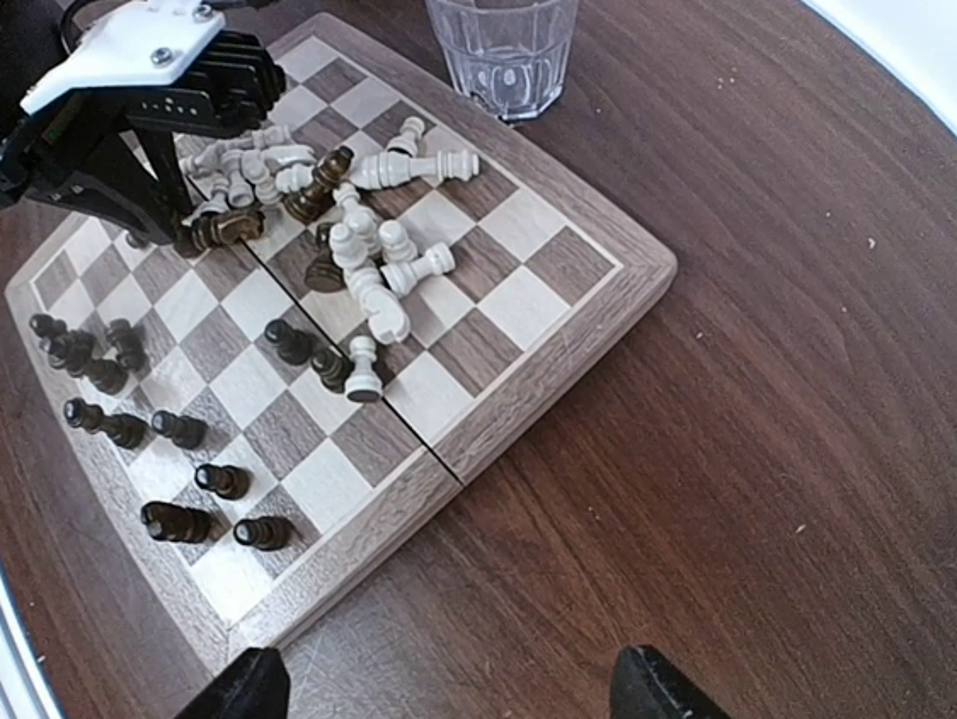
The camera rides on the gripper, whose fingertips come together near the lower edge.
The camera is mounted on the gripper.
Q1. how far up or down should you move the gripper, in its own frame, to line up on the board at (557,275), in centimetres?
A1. up: 2.5 cm

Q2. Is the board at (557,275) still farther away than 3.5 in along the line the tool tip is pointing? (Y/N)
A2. Y

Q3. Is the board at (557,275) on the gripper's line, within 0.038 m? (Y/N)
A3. N

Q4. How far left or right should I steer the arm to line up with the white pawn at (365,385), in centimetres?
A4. left: 3.2 cm

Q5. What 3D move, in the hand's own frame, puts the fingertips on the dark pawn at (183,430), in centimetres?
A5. left: 11.8 cm, down: 3.4 cm and forward: 15.0 cm

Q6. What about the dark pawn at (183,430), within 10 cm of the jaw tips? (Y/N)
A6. N

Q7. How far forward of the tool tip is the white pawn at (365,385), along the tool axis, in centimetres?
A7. 15.0 cm

